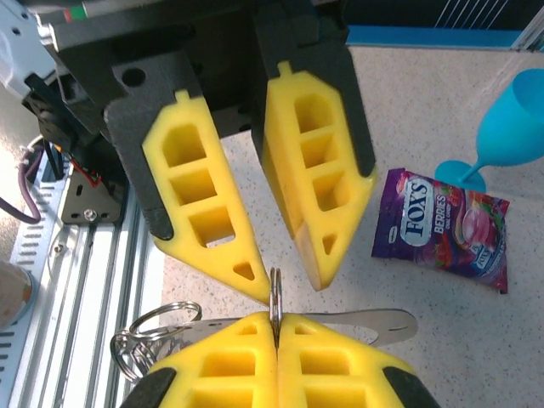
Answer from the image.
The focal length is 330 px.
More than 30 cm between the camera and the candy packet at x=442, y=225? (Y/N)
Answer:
Y
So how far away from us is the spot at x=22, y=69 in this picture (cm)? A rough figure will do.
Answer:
Close to 29 cm.
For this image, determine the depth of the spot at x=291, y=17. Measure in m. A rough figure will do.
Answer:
Roughly 0.09 m from the viewpoint.
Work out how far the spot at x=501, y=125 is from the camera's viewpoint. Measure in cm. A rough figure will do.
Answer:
That's 35 cm.
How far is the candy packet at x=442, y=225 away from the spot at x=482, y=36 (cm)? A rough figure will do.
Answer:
That's roughly 49 cm.
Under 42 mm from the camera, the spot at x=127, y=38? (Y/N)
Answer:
N
